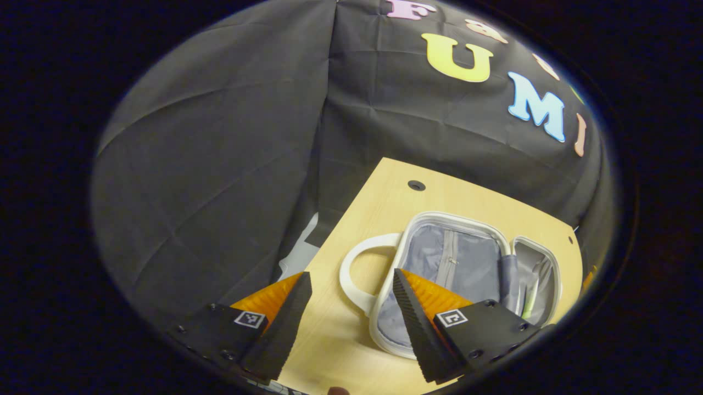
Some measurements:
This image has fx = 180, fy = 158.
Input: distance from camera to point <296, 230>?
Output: 121 cm
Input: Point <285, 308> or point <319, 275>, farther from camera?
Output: Point <319, 275>
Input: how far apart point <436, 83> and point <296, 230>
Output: 135 cm
